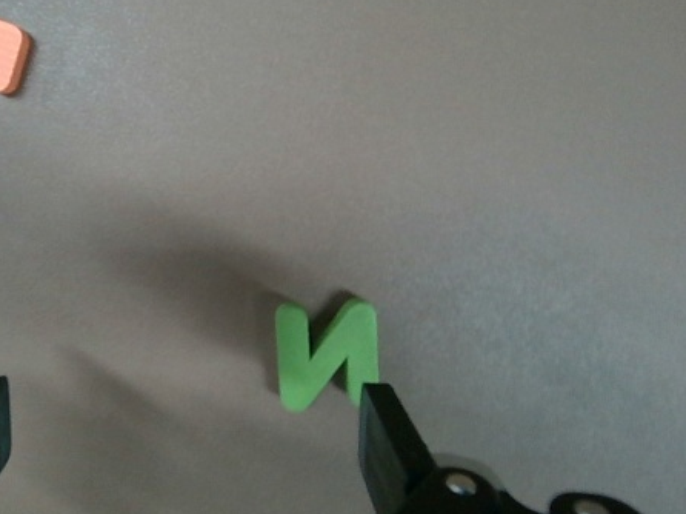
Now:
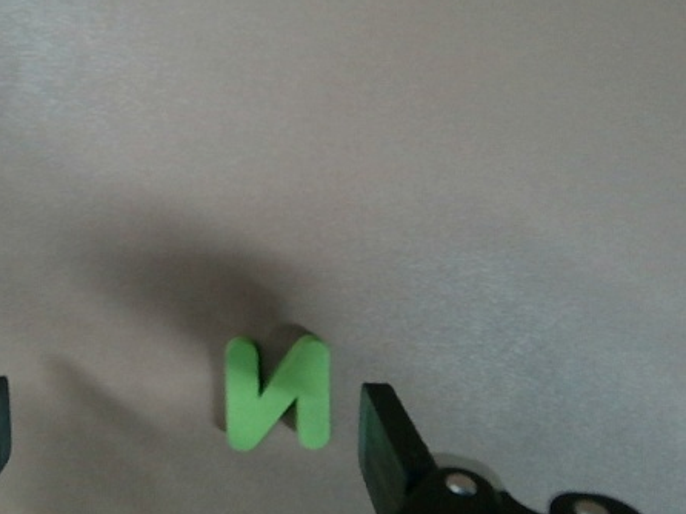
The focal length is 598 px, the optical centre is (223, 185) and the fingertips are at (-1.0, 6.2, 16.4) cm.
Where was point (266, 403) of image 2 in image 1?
[317, 365]
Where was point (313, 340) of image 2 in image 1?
[359, 303]
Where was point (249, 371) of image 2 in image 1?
[300, 334]
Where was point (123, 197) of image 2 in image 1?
[170, 173]
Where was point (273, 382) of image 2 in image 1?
[322, 344]
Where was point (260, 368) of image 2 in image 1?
[309, 331]
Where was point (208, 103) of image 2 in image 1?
[248, 80]
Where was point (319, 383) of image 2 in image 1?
[367, 344]
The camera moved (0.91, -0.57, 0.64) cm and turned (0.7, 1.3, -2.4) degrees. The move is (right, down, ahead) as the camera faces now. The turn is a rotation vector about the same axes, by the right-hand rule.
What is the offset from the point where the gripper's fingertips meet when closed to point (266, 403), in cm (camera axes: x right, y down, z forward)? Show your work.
Same point in image 1: (317, 365)
Lens distortion: small
Corrected for the turn = (317, 365) rotated by (-0.7, -1.3, 2.4) degrees = (296, 376)
Disparity in x = 296 - 266 = 30 px
Pixels from centre = 296 - 223 = 73 px
Depth = (focal length · move right - pixels from centre · move ahead) / disparity = (598 · 0.91 - 73 · 0.64) / 30 = (544.18 - 46.72) / 30 = 497.46 / 30 = 16.6 cm
Right of the camera = (x - centre x) · depth / focal length = (266 - 223) · 16.6 / 598 = 1.2 cm
Down from the camera = (y - centre y) · depth / focal length = (403 - 185) · 16.6 / 598 = 6.1 cm
Offset = (right, down, depth) - fingertips = (1.2, 6.1, 16.6) - (-1.0, 6.2, 16.4) = (2.2, -0.1, 0.2) cm
Would the fingertips close on that exact spot? maybe
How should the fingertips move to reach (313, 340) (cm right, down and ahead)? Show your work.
Same point in image 1: (359, 303)
Lens distortion: small
Corrected for the turn = (359, 303) rotated by (-0.7, -1.3, 2.4) degrees = (340, 315)
Disparity in x = 340 - 313 = 27 px
Pixels from centre = 340 - 223 = 117 px
Depth = (focal length · move right - pixels from centre · move ahead) / disparity = (598 · 0.91 - 117 · 0.64) / 27 = (544.18 - 74.88) / 27 = 469.3 / 27 = 17.4 cm
Right of the camera = (x - centre x) · depth / focal length = (313 - 223) · 17.4 / 598 = 2.6 cm
Down from the camera = (y - centre y) · depth / focal length = (340 - 185) · 17.4 / 598 = 4.5 cm
Offset = (right, down, depth) - fingertips = (2.6, 4.5, 17.4) - (-1.0, 6.2, 16.4) = (3.6, -1.7, 1.0) cm
Would the fingertips close on that exact spot? maybe
